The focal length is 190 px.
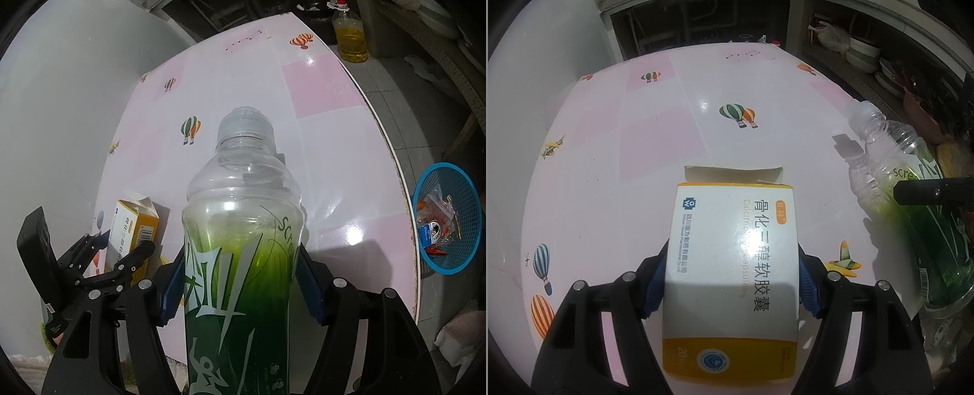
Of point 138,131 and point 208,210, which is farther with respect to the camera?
point 138,131

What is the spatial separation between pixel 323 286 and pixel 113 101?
72.6 cm

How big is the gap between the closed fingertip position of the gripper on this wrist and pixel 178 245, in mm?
92

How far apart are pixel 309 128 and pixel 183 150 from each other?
0.160 metres

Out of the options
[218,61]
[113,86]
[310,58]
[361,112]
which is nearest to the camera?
[361,112]

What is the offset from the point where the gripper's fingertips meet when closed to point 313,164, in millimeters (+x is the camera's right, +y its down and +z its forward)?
(57, -66, 12)

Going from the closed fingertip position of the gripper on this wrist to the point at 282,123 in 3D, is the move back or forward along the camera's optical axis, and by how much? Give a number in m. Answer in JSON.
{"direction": "forward", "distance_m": 0.038}

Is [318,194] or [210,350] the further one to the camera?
[318,194]

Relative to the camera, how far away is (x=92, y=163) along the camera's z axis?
1.348 feet

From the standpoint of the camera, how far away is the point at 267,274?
80 millimetres

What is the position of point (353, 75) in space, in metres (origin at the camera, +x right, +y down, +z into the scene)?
(0.536, -0.599, 0.616)

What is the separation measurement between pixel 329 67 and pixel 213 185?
0.196 m

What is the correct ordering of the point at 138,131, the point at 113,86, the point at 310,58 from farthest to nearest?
1. the point at 113,86
2. the point at 138,131
3. the point at 310,58

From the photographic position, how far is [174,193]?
0.217 meters

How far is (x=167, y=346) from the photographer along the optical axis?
160 millimetres

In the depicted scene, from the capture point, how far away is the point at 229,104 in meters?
0.216

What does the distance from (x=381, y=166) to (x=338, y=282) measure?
0.323ft

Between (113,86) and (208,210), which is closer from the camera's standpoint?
(208,210)

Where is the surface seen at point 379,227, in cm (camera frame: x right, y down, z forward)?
(9.6, 1.9, 10.3)

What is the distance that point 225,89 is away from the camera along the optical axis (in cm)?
23.1

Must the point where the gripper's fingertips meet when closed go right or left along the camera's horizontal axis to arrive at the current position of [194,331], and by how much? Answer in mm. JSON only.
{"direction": "left", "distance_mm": 24}

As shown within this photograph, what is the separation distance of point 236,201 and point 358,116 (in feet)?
0.453

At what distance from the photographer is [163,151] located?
0.261m

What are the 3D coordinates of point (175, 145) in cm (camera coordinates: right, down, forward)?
(-9.4, -7.9, 24.8)

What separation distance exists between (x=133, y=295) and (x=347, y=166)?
160 millimetres

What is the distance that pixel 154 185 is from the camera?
247mm

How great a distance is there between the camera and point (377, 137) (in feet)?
0.387
